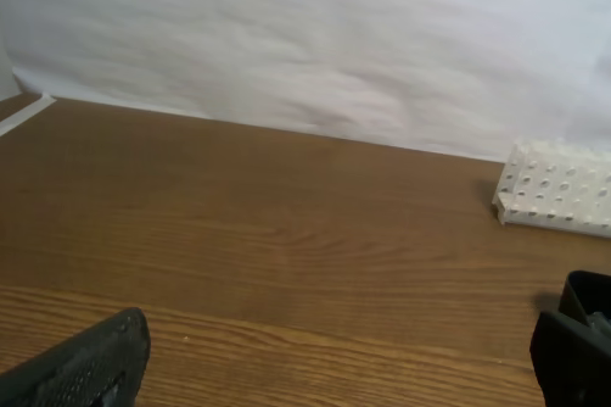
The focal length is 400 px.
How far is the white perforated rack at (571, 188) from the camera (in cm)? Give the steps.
True size ≈ 9.6 cm
Opposite edges: (581, 231), (593, 152)
Size in pixels = √((593 − 581)² + (231 − 152)²) = 80 px
Distance from the camera = focal length × true size ÷ size in pixels = 400 × 9.6 ÷ 80 = 48.0 cm
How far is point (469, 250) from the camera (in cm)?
42.2
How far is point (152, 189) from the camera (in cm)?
45.2
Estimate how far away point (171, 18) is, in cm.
57.6
